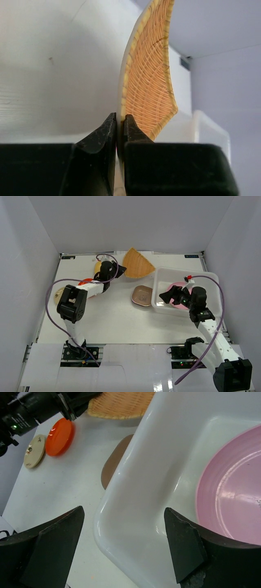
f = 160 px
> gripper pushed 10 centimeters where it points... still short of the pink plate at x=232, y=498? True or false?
false
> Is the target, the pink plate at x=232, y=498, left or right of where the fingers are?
right
